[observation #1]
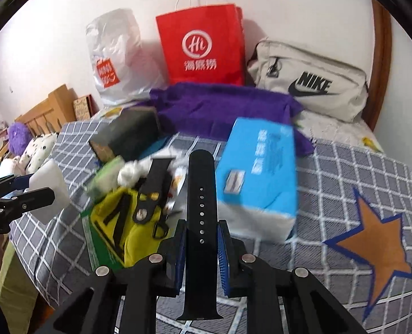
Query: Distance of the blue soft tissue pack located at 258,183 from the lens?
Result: I'd say 0.160 m.
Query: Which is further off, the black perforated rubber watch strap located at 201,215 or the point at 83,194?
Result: The point at 83,194 sits farther back.
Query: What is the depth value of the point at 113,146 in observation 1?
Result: Its depth is about 0.243 m.
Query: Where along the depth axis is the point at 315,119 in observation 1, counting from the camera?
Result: 0.357 m, roughly.
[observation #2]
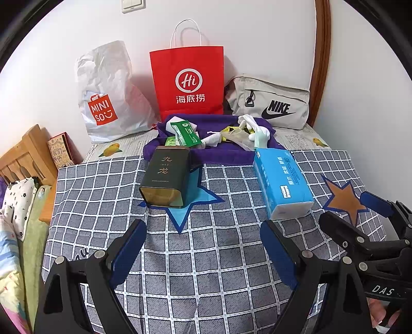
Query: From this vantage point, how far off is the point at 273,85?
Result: Approximately 0.464 m.
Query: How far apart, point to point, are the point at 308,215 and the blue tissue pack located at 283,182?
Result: Somewhere around 0.104 m.
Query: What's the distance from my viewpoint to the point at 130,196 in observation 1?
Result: I'd say 0.191 m.
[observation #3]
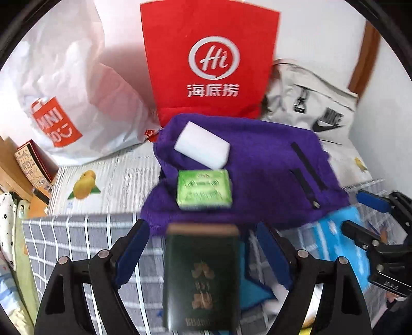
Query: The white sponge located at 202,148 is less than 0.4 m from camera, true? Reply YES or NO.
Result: YES
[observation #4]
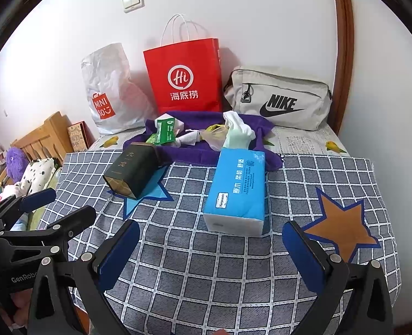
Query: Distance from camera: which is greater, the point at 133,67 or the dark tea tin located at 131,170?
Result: Farther: the point at 133,67
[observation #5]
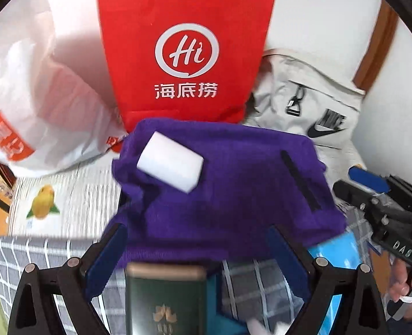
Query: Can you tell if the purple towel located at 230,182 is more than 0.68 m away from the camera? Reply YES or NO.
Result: NO
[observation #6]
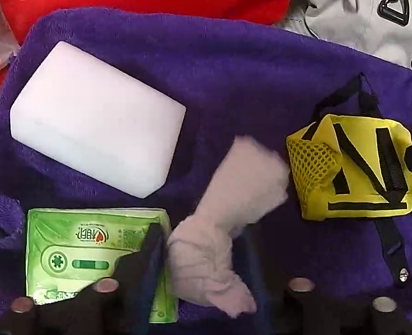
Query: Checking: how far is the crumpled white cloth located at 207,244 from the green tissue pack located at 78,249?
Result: About 0.059 m apart.
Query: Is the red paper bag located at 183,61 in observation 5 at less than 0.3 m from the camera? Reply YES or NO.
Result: YES
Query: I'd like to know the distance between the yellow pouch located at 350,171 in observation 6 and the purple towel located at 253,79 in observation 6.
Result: Around 0.097 m.
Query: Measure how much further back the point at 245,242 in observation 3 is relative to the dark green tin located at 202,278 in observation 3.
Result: Estimated 0.077 m.
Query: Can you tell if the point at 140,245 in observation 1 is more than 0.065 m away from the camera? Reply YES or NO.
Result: YES
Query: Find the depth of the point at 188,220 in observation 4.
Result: About 0.287 m.
